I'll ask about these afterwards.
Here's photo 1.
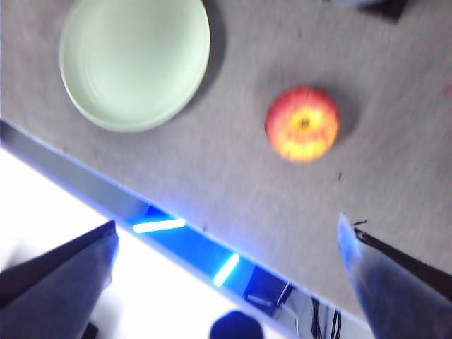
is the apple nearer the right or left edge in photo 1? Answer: right
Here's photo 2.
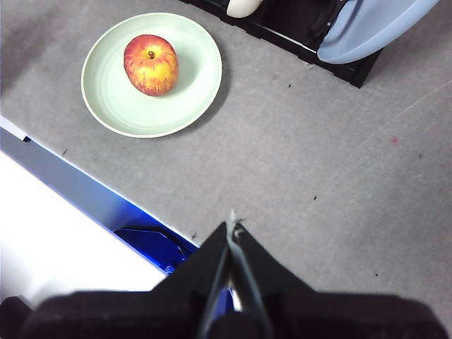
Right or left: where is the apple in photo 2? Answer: left
